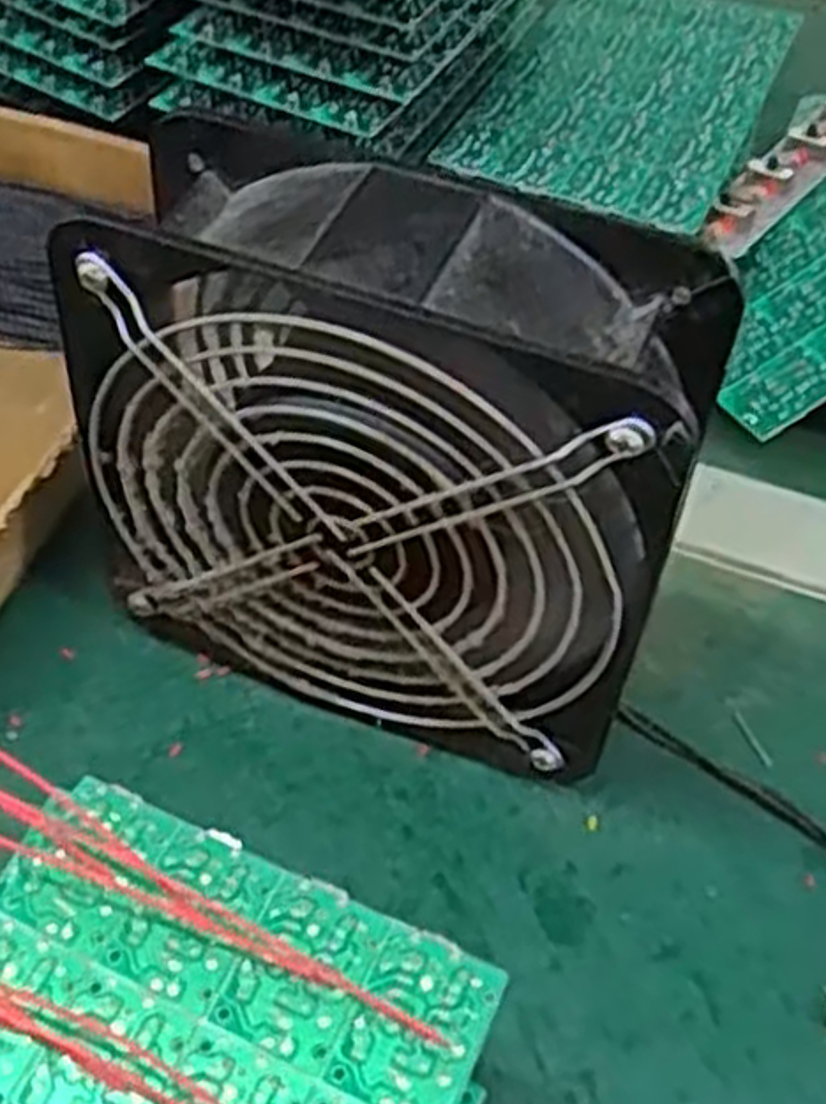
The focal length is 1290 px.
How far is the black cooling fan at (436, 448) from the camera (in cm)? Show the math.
Endpoints: (49, 271), (695, 470)
Physical span ≈ 17.7 cm
Span in the image = √((695 − 49)² + (470 − 271)²) = 676 px
Depth = focal length × physical span / span in the image = 1290 × 17.7 / 676 = 33.8 cm
